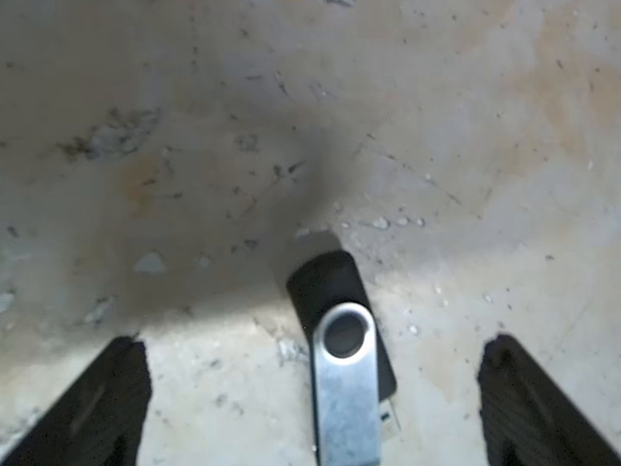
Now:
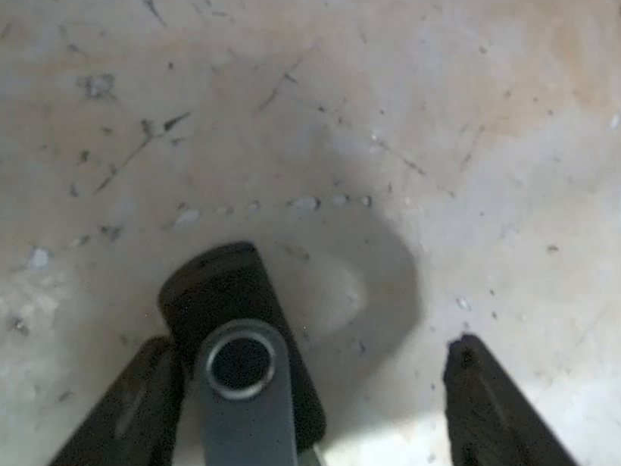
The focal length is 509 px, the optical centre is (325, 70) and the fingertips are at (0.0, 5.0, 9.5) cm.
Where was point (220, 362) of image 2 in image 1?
[331, 333]
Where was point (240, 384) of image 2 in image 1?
[344, 349]
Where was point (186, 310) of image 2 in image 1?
[306, 297]
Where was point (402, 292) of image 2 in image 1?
[445, 289]
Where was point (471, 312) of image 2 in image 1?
[493, 304]
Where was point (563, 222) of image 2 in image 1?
[557, 238]
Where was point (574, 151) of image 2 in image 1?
[562, 186]
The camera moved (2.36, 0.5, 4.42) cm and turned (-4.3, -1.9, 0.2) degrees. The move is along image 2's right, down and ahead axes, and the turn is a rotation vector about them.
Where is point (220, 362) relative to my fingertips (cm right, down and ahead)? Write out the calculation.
Match in image 1: (331, 333)
Lens distortion: small
Without the rotation = (331, 333) rotated by (4.3, 1.9, -0.2) degrees = (348, 286)
Parallax in x = 348 - 220 = 128 px
Pixels from centre = 348 - 325 = 23 px
Depth = (focal length × move right - pixels from centre × move ahead) / parallax = (509 × 2.36 - 23 × 4.42) / 128 = (1201.24 - 101.66) / 128 = 1099.58 / 128 = 8.6 cm
Right of the camera ≈ -1.8 cm
Down from the camera ≈ 4.6 cm
Offset = (right, down, depth) - fingertips = (-1.8, 4.6, 8.6) - (0.0, 5.0, 9.5) = (-1.8, -0.4, -0.9) cm
Between the fingers? yes
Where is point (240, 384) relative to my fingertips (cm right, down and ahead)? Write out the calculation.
Match in image 1: (344, 349)
Lens distortion: small
Without the rotation = (344, 349) rotated by (4.3, 1.9, -0.2) degrees = (361, 302)
Parallax in x = 361 - 240 = 121 px
Pixels from centre = 361 - 325 = 36 px
Depth = (focal length × move right - pixels from centre × move ahead) / parallax = (509 × 2.36 - 36 × 4.42) / 121 = (1201.24 - 159.12) / 121 = 1042.12 / 121 = 8.6 cm
Right of the camera ≈ -1.4 cm
Down from the camera ≈ 5.0 cm
Offset = (right, down, depth) - fingertips = (-1.4, 5.0, 8.6) - (0.0, 5.0, 9.5) = (-1.4, 0.0, -0.9) cm
Between the fingers? yes
